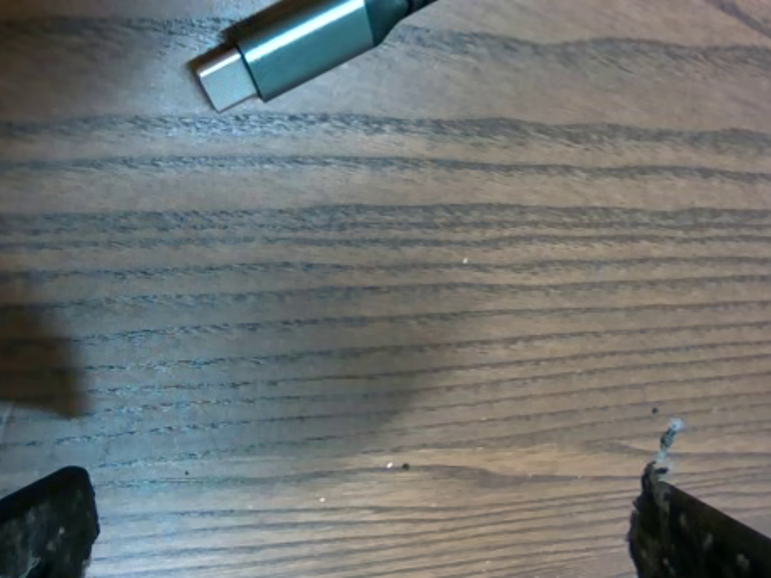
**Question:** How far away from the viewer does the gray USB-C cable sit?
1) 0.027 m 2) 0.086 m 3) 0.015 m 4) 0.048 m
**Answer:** 2

